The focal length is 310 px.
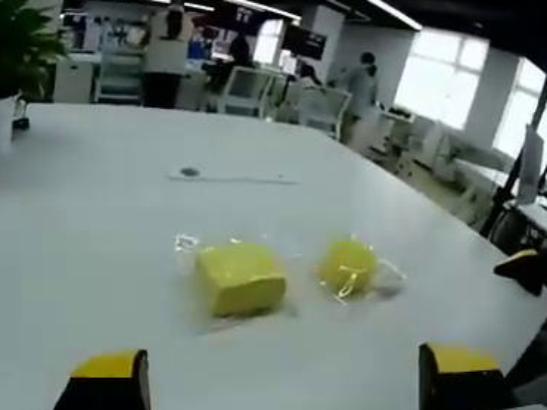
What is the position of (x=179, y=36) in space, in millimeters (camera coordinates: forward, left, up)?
(2462, 872, 1537)

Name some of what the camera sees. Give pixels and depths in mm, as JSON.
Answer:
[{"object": "rounder block", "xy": [347, 266], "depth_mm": 389}, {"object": "square block", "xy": [241, 278], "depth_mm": 313}, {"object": "thin strip", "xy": [235, 180], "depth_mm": 636}]

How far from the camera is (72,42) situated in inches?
156.81

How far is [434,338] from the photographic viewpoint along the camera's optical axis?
34.0 cm

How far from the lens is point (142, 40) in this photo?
2.524 metres

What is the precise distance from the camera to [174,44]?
2.491 meters

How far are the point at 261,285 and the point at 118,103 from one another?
303.9 cm

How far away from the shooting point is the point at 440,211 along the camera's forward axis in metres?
0.806

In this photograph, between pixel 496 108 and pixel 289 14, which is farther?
pixel 289 14

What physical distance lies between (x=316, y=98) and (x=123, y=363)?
3343mm

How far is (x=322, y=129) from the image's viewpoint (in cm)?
328.5

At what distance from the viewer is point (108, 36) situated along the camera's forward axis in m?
4.344

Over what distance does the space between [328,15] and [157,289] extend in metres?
7.080

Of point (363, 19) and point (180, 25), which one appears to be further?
point (363, 19)

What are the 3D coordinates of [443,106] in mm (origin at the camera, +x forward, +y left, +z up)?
(4613, -2902, 1696)

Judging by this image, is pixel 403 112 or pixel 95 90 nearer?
pixel 95 90

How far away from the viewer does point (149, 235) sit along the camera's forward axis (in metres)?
0.401

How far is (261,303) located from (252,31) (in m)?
3.634
